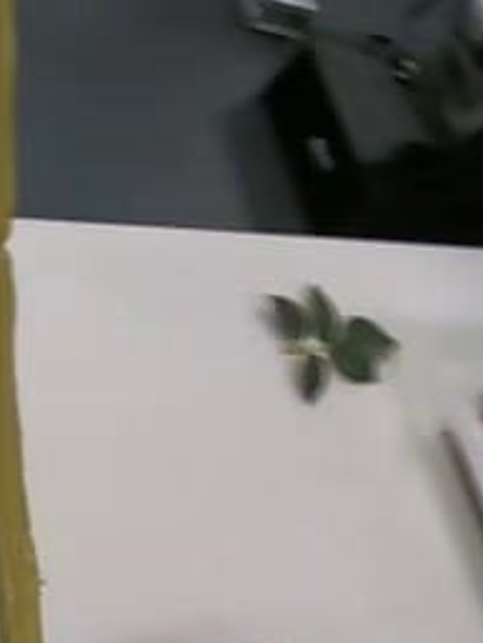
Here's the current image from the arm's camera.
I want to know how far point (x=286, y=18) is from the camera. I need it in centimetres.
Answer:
273.4
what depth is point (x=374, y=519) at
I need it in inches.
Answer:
29.2
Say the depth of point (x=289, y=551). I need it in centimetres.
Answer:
66.1
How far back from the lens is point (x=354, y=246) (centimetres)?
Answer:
92.7
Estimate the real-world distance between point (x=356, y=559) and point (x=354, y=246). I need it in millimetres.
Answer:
325
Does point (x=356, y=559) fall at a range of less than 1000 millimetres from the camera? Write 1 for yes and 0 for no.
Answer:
1
